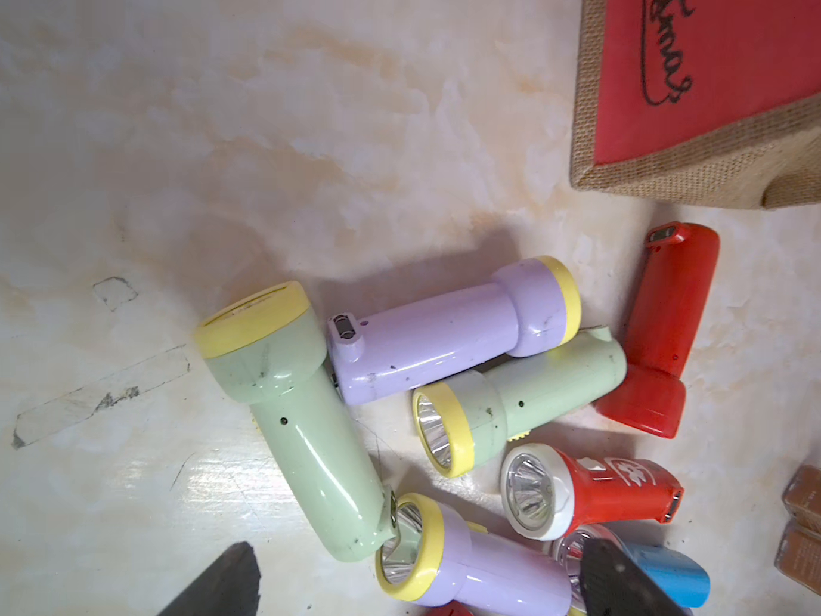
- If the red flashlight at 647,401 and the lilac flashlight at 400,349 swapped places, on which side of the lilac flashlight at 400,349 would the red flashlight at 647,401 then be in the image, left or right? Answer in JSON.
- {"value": "left"}
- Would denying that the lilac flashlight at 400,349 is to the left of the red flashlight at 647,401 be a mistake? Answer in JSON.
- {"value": "yes"}
